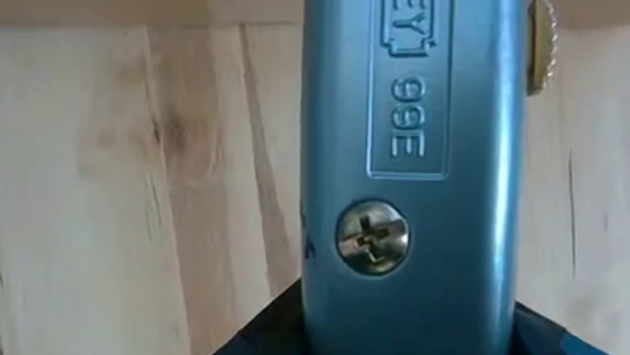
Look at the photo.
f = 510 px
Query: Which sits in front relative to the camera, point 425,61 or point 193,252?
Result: point 425,61
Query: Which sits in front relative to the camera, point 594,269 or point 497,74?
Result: point 497,74
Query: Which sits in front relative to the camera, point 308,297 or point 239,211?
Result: point 308,297
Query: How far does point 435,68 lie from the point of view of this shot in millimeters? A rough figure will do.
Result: 66
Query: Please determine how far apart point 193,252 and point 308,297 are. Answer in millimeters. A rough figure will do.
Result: 180
